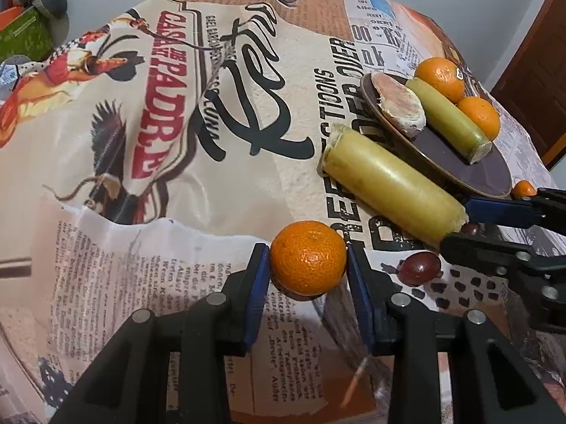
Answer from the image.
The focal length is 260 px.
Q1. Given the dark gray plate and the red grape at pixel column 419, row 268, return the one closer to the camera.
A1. the red grape

